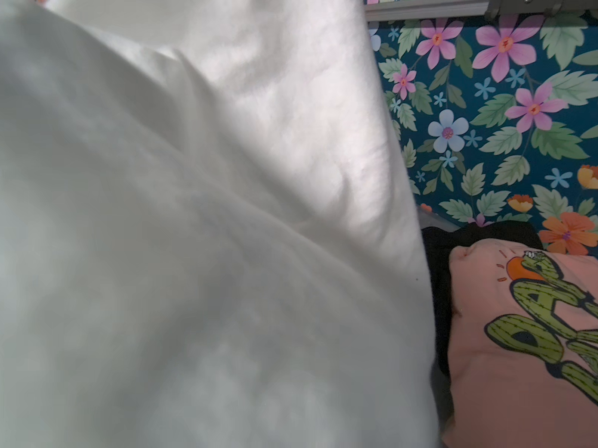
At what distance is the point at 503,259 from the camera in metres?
0.402

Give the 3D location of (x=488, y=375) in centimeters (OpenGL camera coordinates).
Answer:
(22.2, -16.7, -30.3)

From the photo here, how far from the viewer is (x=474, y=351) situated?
32.7cm

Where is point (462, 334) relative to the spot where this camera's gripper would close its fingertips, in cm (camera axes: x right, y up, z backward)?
(21.9, -9.0, -24.6)

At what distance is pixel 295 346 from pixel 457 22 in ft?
1.960

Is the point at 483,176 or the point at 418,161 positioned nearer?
the point at 483,176

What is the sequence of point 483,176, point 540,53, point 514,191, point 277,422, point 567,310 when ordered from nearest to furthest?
point 277,422 → point 567,310 → point 540,53 → point 514,191 → point 483,176

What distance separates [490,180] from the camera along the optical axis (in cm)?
51.1

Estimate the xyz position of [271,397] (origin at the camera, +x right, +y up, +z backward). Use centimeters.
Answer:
(-0.8, -4.4, -7.0)

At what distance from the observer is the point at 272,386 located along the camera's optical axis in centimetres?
7.3

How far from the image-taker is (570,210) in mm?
423

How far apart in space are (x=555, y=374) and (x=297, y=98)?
0.404m

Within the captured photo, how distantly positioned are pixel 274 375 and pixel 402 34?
672mm

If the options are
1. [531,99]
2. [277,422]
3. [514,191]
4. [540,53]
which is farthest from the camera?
[514,191]

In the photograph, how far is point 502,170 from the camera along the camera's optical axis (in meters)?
0.485

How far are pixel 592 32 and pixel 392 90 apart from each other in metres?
0.333

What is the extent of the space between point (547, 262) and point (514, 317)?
0.393 ft

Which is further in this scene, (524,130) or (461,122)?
(461,122)

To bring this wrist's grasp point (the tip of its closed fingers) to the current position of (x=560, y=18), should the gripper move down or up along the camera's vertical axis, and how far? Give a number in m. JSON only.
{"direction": "up", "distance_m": 0.319}

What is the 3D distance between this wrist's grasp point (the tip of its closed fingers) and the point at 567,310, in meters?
0.442

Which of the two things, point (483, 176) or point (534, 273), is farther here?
point (483, 176)

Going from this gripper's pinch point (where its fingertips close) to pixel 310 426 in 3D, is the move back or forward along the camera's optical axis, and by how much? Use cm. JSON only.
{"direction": "back", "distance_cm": 3.5}

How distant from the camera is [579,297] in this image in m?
0.355

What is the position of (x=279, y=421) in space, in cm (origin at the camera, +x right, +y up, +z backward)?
(-0.6, -5.0, -7.0)

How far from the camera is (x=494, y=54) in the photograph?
0.423 m

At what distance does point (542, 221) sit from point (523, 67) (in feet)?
0.834

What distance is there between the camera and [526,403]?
280 millimetres
